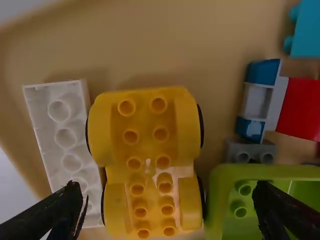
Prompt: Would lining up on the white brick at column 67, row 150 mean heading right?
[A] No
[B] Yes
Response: A

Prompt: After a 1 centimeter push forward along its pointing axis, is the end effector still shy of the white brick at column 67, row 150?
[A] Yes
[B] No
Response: A

